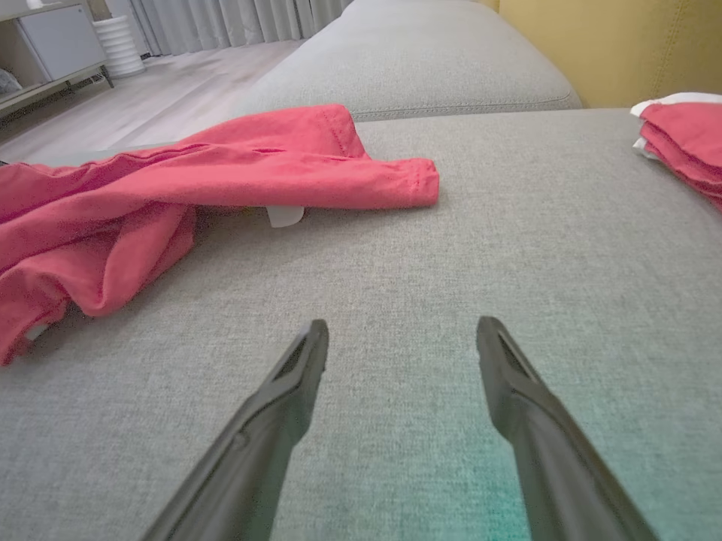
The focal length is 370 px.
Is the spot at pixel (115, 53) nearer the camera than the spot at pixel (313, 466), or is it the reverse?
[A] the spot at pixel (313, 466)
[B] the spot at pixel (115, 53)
A
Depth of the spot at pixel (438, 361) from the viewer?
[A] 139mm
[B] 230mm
A
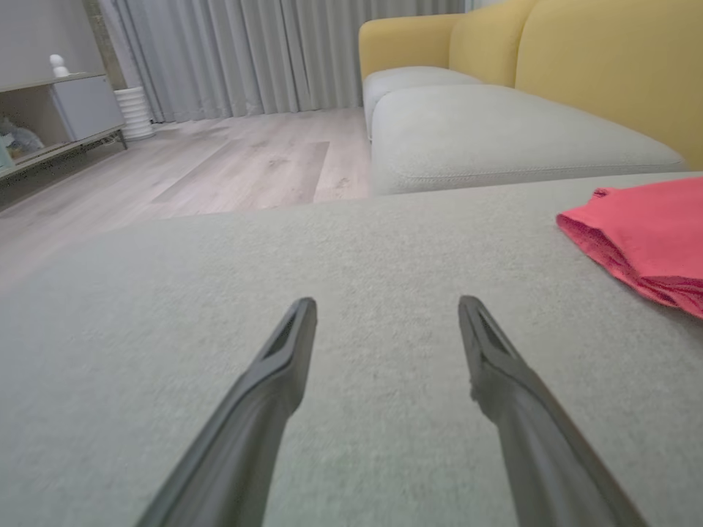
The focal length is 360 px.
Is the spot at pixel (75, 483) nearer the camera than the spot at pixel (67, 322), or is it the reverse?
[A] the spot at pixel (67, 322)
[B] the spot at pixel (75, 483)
B
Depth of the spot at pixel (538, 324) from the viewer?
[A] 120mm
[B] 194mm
B
